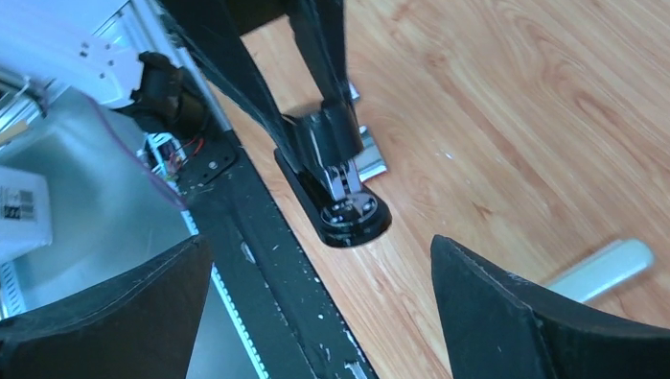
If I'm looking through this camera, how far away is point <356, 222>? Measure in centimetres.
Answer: 19.0 centimetres.
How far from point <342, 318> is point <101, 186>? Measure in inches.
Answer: 18.0 inches.
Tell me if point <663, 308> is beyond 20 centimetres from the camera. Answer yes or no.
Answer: Yes.
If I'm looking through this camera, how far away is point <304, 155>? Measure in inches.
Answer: 7.4 inches.
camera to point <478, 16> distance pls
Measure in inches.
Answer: 20.2 inches.
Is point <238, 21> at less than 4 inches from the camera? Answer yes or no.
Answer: No.
